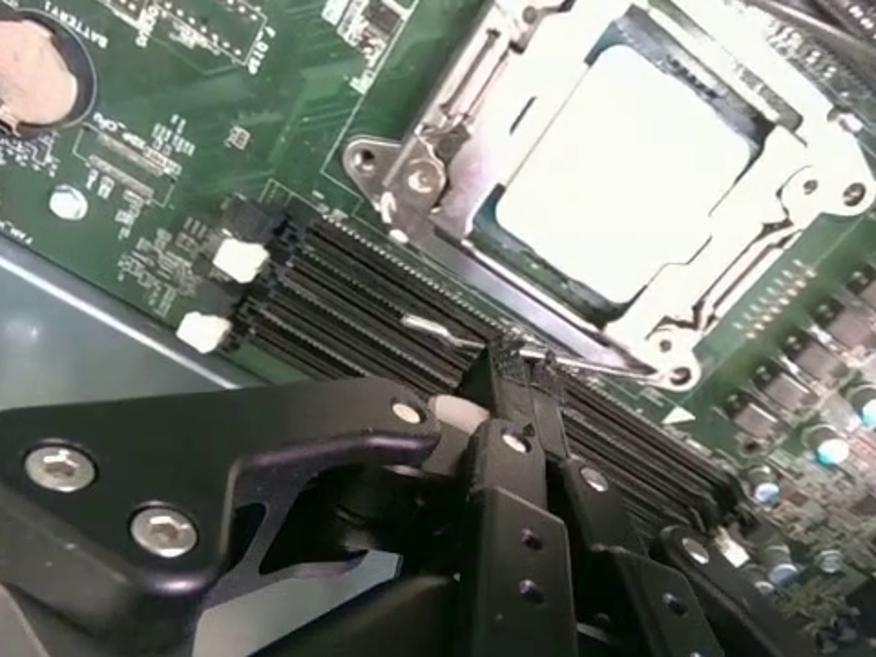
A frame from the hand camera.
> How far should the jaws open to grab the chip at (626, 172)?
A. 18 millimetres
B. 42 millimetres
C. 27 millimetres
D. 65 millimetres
B. 42 millimetres
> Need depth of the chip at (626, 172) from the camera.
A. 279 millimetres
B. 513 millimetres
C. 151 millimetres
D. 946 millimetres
C. 151 millimetres
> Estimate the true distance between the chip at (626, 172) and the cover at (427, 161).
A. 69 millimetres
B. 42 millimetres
B. 42 millimetres
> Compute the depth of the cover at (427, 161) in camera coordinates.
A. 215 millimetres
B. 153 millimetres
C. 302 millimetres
B. 153 millimetres
